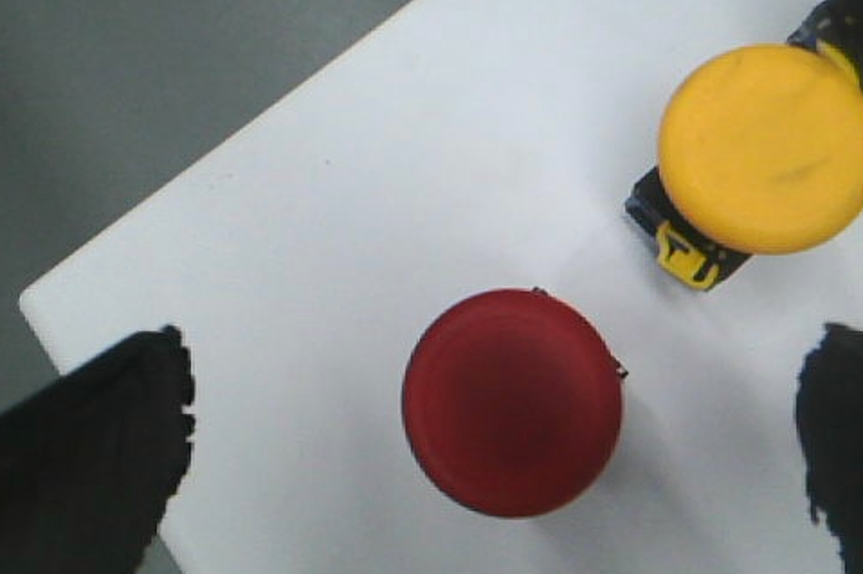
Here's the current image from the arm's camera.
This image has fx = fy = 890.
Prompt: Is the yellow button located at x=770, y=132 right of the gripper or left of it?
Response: Right

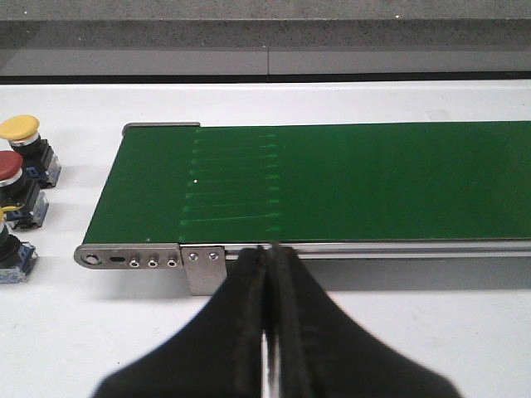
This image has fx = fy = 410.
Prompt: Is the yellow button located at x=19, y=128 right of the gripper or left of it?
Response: Left

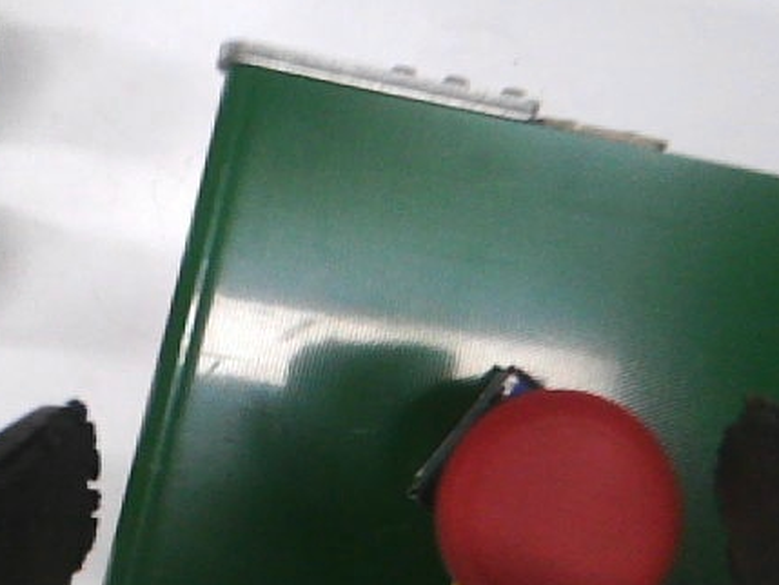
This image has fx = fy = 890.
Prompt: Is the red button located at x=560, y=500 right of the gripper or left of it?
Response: Right

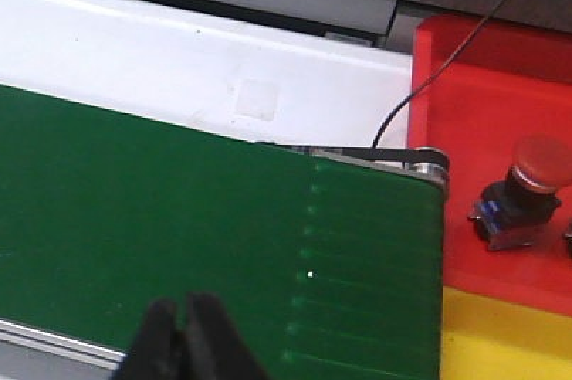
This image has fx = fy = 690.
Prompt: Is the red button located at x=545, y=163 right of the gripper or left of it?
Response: Right

